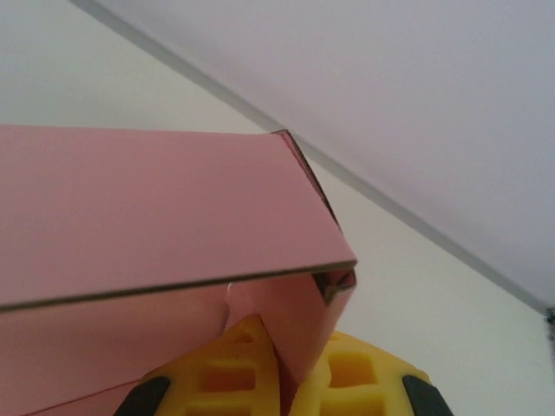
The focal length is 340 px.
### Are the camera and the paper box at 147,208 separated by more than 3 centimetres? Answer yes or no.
yes

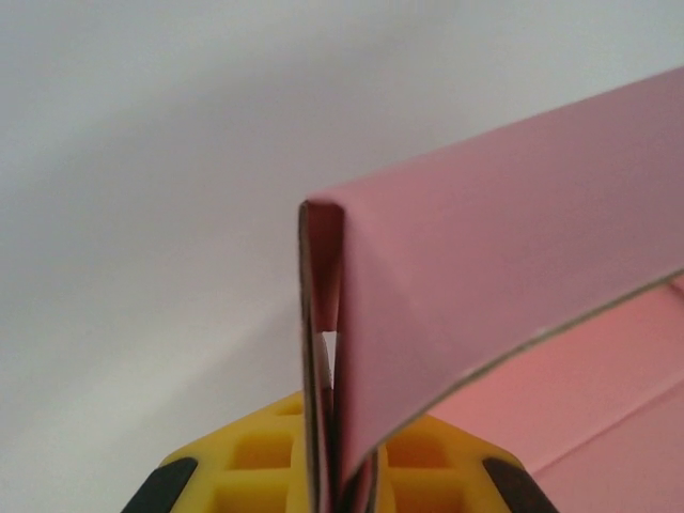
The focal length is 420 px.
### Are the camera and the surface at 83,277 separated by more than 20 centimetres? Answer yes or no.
yes

